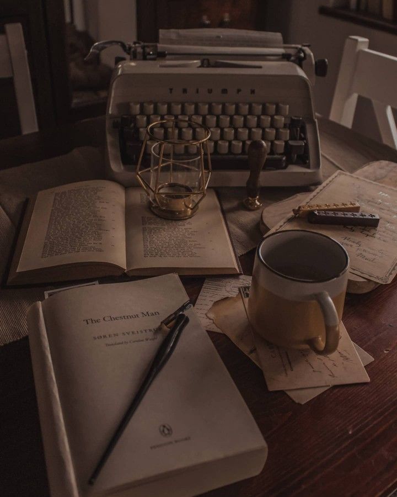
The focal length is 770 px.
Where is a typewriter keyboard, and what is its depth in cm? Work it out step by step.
Location: (221, 130)
Opposite edges: (112, 125), (306, 136)
Apparent span = sqrt((306 - 112)**2 + (136 - 125)**2) = 194 px
True span ~ 26.3 cm
Distance = focal length * true span / apparent span = 770 * 26.3 / 194 = 104.4 cm
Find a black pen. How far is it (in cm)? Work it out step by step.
Location: (144, 385)
Opposite edges: (90, 483), (186, 304)
Apparent span = sqrt((186 - 90)**2 + (483 - 304)**2) = 203 px
True span ~ 18.2 cm
Distance = focal length * true span / apparent span = 770 * 18.2 / 203 = 69.0 cm
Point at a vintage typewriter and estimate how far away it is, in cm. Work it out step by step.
Location: (218, 106)
Opposite edges: (109, 93), (316, 121)
Apparent span = sqrt((316 - 109)**2 + (121 - 93)**2) = 209 px
True span ~ 28.4 cm
Distance = focal length * true span / apparent span = 770 * 28.4 / 209 = 104.6 cm
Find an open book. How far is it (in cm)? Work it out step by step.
Location: (115, 237)
Opposite edges: (19, 236), (229, 239)
Apparent span = sqrt((229 - 19)**2 + (239 - 236)**2) = 210 px
True span ~ 23.8 cm
Distance = focal length * true span / apparent span = 770 * 23.8 / 210 = 87.3 cm
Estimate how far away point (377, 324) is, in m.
0.797
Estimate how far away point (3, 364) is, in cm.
74.2
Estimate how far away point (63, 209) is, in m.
0.911
